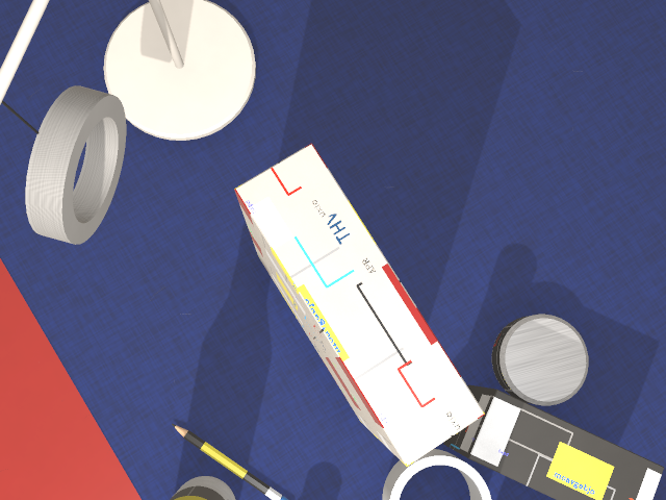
Tell me by how much the can at [540, 359] is farther from the camera than the box at [355, 307]. Give it in millimetres.
Answer:
252 millimetres
Which sits further from the lens, pixel [207, 69] or pixel [17, 477]?
Answer:
Pixel [17, 477]
Between pixel [240, 107] and pixel [361, 374], which is at greater depth?
Answer:
Pixel [240, 107]
What's the depth to pixel [497, 54], in millimetres?
Answer:
741 millimetres
I'd like the distance from the camera to pixel [501, 490]. Give it in millimetres.
Answer:
675 millimetres
Looking at this photo, what's the depth of pixel [544, 372], in millimetres?
Answer:
659 millimetres
